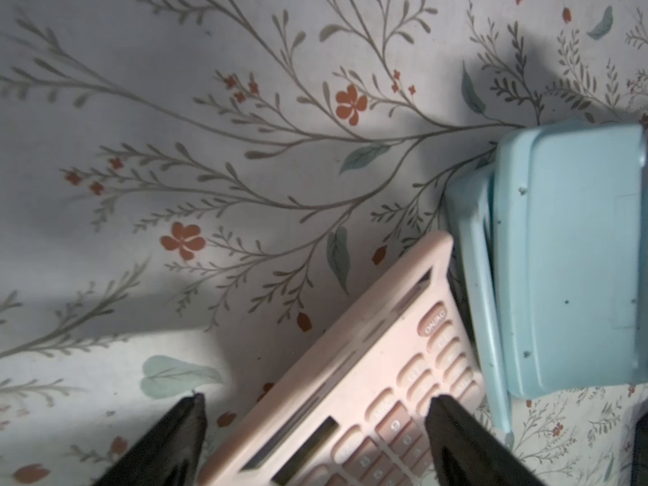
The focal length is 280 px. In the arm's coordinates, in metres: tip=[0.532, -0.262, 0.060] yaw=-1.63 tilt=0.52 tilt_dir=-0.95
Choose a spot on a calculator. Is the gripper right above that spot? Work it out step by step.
Calculator: pixel (330, 440)
Going straight down, the gripper lands at: (276, 352)
Error right in the image ≈ 0.014 m
Error up in the image ≈ -0.025 m
Image right, in the arm's axes = (cos(yaw), sin(yaw)) = (cos(-1.63), sin(-1.63)) = (-0.059, -0.998)
Image up, in the arm's axes = (-sin(yaw), cos(yaw)) = (0.998, -0.059)
Move = error right * image right + error up * image up = 0.014 * (-0.059, -0.998) + (-0.025) * (0.998, -0.059) = (-0.026, -0.012) m
New position = tip + move = (0.532, -0.262) + (-0.026, -0.012) = (0.506, -0.274) m
Distance to move = sqrt((-0.026)^2 + (-0.012)^2) = 0.029 m
Lined up (within 0.02 m)? 0.029 >= 0.02, so no
